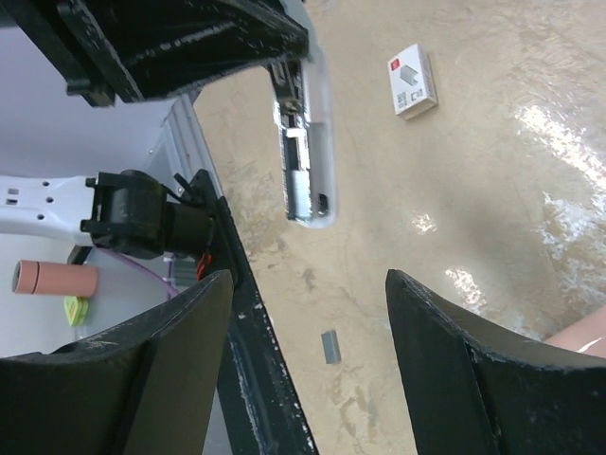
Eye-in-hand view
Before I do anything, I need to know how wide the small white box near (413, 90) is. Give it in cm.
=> I'd say 3.2cm.
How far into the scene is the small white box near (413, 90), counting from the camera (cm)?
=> Somewhere near 29.9cm.
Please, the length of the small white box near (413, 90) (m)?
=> Looks like 0.057m.
